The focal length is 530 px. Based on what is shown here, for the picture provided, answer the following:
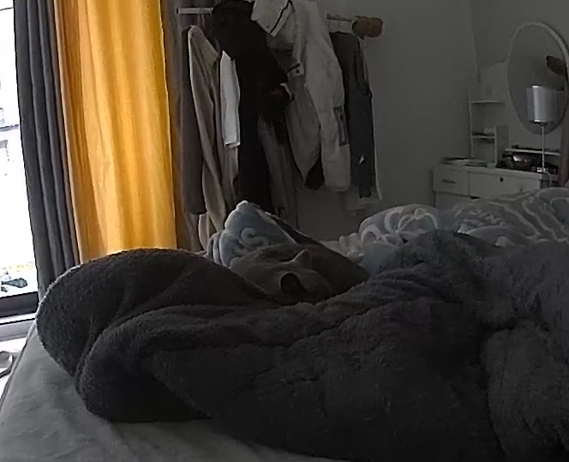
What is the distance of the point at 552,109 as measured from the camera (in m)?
2.082

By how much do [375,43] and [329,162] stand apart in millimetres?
759

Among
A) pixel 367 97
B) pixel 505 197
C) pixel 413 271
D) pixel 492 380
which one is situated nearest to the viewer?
pixel 492 380

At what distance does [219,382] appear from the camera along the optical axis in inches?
19.84

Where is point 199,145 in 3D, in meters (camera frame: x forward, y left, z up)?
(2.012, 0.317, 0.337)

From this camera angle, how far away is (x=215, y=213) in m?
2.074

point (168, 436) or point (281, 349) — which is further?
point (281, 349)

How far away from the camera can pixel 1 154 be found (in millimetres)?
2306

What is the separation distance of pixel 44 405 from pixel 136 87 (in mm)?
1785

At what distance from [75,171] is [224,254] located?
132.4 cm

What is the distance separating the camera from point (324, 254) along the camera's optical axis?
83.8 centimetres

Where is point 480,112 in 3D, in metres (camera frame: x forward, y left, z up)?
(2.667, -1.055, 0.676)

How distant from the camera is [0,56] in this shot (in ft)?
7.353

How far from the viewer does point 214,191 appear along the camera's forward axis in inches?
80.85

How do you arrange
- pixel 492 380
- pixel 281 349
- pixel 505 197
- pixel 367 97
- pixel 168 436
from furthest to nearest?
pixel 367 97
pixel 505 197
pixel 281 349
pixel 168 436
pixel 492 380

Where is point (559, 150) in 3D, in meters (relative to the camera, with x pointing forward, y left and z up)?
(2.151, -1.243, 0.429)

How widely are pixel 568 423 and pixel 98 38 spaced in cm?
214.6

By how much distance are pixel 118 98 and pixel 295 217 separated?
0.932 metres

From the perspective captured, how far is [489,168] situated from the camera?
232.5cm

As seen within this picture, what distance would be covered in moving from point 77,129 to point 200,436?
5.969ft

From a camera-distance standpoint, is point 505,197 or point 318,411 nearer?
point 318,411

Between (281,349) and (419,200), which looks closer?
(281,349)

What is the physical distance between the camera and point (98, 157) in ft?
6.805
